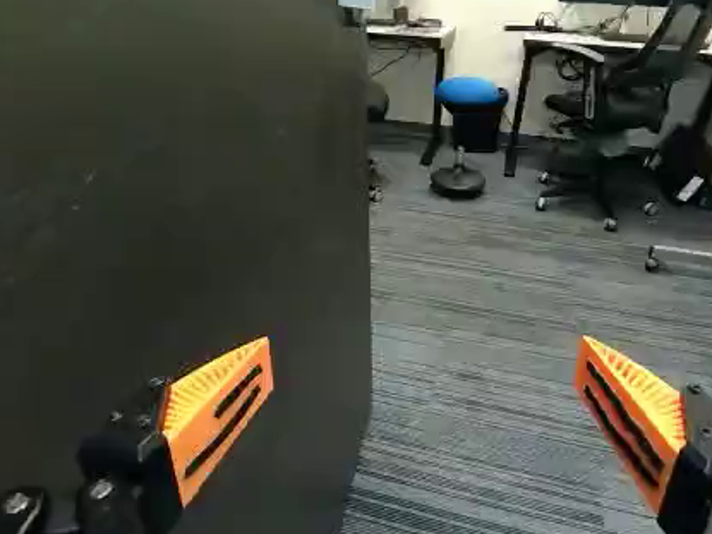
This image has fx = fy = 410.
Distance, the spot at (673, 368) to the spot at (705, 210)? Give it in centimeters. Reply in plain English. Approximately 140cm.
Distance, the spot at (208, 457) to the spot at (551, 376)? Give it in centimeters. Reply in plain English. Approximately 128cm.
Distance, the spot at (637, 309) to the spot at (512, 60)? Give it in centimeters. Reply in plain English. Approximately 196cm.
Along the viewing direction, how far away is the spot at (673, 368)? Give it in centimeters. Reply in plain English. Depth: 119cm.
